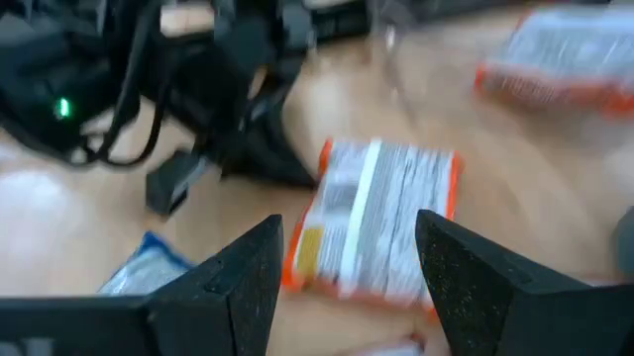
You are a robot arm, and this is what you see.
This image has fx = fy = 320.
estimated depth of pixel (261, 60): 219 millimetres.
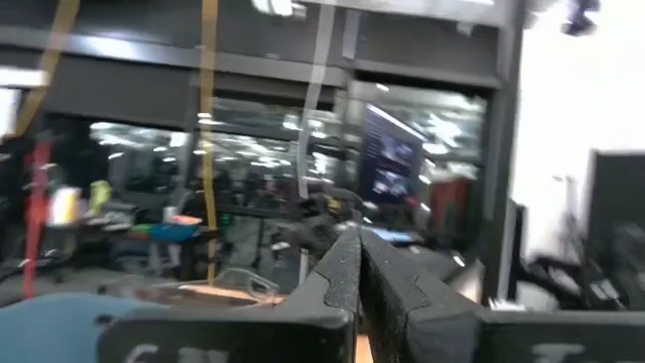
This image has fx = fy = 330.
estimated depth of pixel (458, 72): 3181 millimetres.
